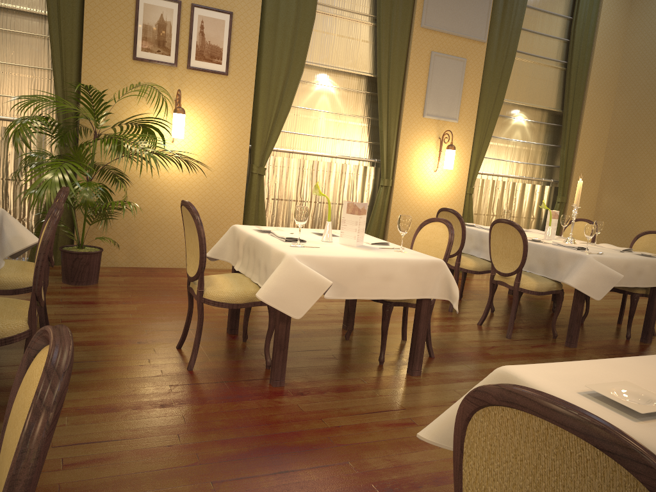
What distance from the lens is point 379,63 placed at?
6530 millimetres

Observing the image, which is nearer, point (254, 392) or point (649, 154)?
point (254, 392)

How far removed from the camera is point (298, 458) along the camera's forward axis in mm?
2423

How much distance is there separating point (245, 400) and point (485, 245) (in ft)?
10.8

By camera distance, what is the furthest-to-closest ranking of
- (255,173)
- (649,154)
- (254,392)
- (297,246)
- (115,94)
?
1. (649,154)
2. (255,173)
3. (115,94)
4. (297,246)
5. (254,392)

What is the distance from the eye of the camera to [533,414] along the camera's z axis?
841 millimetres

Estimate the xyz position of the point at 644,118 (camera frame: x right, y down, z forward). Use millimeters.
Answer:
(4291, -1726, 7711)

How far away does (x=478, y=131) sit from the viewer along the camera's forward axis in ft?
23.8

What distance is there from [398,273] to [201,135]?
129 inches

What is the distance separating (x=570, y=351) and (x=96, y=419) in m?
3.49

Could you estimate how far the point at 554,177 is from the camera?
8229 mm

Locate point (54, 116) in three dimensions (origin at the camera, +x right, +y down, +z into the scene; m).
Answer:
(-2.60, -1.23, 5.40)

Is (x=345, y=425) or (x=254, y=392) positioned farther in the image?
(x=254, y=392)

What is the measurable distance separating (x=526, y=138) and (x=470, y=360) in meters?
4.87

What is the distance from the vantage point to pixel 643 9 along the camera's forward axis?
306 inches

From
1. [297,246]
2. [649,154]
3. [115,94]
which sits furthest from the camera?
[649,154]

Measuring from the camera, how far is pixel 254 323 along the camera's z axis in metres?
4.27

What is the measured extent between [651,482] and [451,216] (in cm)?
464

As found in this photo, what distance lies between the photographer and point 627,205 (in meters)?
7.89

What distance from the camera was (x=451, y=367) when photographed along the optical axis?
12.4 feet

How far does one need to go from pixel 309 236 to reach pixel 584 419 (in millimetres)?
3066

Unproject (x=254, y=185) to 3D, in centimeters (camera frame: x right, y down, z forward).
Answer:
(-80, -65, 614)

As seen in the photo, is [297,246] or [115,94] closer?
[297,246]
